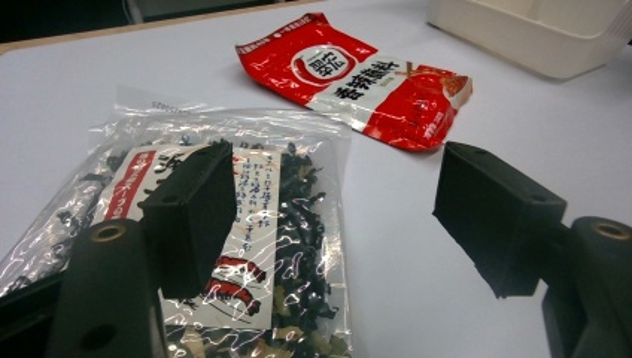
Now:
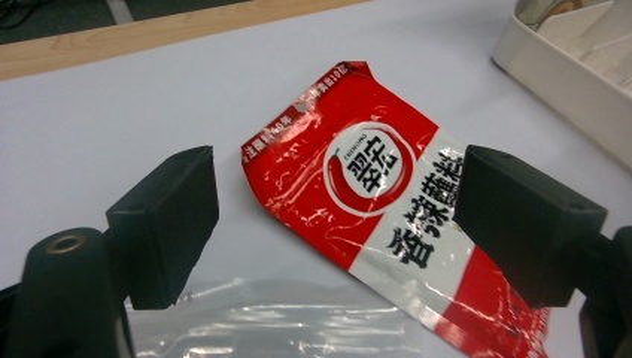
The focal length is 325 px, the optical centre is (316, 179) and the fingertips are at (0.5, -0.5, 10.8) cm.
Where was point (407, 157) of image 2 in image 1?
[352, 62]
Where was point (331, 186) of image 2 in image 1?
[297, 72]
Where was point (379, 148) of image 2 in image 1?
[332, 58]
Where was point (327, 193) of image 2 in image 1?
[293, 74]
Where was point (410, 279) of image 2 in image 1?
[346, 107]
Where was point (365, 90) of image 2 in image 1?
[324, 30]
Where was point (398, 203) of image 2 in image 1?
[343, 80]
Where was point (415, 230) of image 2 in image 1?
[352, 87]
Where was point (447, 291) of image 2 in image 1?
[370, 107]
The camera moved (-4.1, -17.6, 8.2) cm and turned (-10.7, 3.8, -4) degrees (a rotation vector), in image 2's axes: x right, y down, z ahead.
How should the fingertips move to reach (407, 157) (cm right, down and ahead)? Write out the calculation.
In image 1: (352, 62)
Lens distortion: small
Without the rotation = (352, 62) rotated by (10.7, -3.8, 4) degrees = (344, -9)
Shift in y = -9 - 157 = -166 px
Pixels from centre = -9 - 179 = -188 px
Depth = (focal length × move down - pixels from centre × move ahead) / shift = (325 × (-17.6) - (-188) × 8.2) / (-166) = (-5720 - (-1541.6)) / (-166) = -4178.4 / (-166) = 25.2 cm
Right of the camera = (x - centre x) × depth / focal length = (407 - 316) × 25.2 / 325 = 7.1 cm
Down from the camera = (y - centre y) × depth / focal length = (157 - 179) × 25.2 / 325 = -1.7 cm
From the fingertips = (right, down, depth) - fingertips = (7.1, -1.7, 25.2) - (0.5, -0.5, 10.8) = (6.6, -1.2, 14.4) cm
Would the fingertips close on that exact spot? no
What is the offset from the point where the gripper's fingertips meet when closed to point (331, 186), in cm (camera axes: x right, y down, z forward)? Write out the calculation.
In image 1: (297, 72)
Lens distortion: small
Without the rotation = (297, 72) rotated by (10.7, -3.8, 4) degrees = (283, -3)
Shift in y = -3 - 186 = -189 px
Pixels from centre = -3 - 179 = -182 px
Depth = (focal length × move down - pixels from centre × move ahead) / shift = (325 × (-17.6) - (-182) × 8.2) / (-189) = (-5720 - (-1492.4)) / (-189) = -4227.6 / (-189) = 22.4 cm
Right of the camera = (x - centre x) × depth / focal length = (331 - 316) × 22.4 / 325 = 1.0 cm
Down from the camera = (y - centre y) × depth / focal length = (186 - 179) × 22.4 / 325 = 0.5 cm
From the fingertips = (right, down, depth) - fingertips = (1.0, 0.5, 22.4) - (0.5, -0.5, 10.8) = (0.5, 1.0, 11.6) cm
Would the fingertips close on that exact spot? no
